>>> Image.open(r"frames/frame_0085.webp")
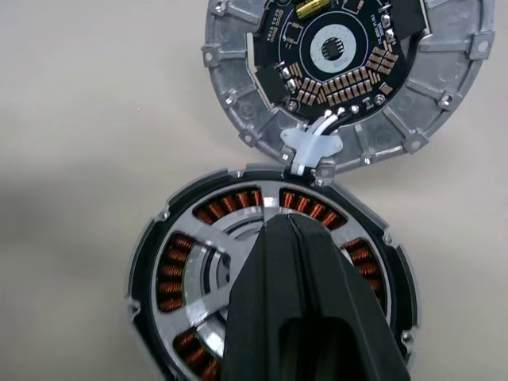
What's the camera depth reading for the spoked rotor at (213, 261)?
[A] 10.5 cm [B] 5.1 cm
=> [A]
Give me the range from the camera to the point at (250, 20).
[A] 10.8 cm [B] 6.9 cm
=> [A]
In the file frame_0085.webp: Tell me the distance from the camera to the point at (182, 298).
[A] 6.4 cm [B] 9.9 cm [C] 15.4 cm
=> [B]
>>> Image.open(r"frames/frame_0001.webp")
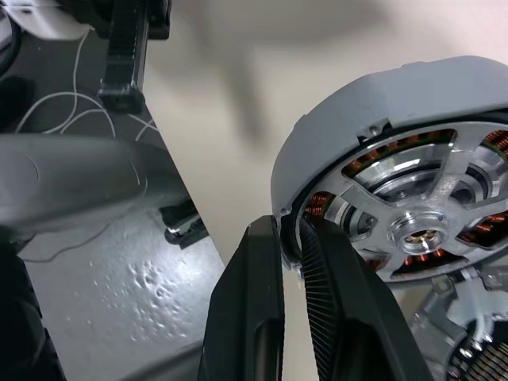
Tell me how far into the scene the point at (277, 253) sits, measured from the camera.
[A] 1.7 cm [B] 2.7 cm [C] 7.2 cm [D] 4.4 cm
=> [C]
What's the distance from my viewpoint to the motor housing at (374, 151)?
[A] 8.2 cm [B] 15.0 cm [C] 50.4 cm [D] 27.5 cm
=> [A]
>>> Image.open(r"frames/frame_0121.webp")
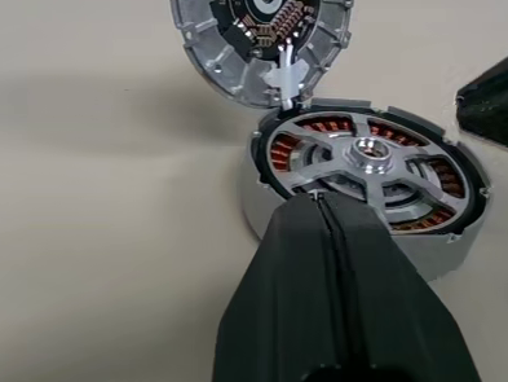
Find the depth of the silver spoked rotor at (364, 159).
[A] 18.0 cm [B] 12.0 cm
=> [A]
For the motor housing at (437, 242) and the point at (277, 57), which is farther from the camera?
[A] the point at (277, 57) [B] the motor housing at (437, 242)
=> [A]
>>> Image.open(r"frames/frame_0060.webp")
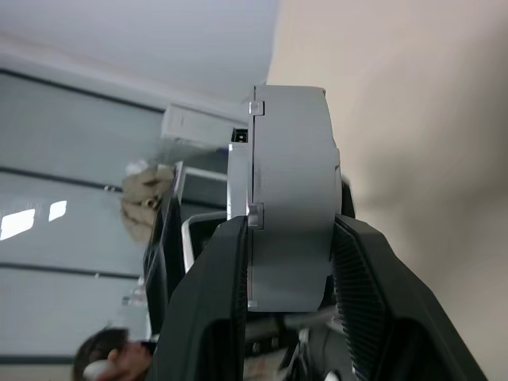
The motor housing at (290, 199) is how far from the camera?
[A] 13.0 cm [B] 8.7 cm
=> [B]
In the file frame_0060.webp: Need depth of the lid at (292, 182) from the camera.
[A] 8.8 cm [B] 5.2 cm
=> [A]
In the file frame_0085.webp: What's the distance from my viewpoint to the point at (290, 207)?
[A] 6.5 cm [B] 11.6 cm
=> [B]
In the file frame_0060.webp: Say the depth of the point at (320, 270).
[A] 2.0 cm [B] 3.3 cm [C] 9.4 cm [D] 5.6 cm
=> [C]
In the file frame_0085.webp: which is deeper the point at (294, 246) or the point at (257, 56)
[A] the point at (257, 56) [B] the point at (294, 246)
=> [A]
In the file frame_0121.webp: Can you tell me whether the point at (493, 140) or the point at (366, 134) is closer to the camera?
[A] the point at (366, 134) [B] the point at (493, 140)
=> [B]
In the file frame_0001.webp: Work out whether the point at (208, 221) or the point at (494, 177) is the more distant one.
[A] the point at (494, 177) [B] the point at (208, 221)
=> [B]
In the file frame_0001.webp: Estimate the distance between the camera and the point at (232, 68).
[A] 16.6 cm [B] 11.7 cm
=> [A]
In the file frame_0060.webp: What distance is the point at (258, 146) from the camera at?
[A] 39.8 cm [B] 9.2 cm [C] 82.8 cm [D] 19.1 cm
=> [B]
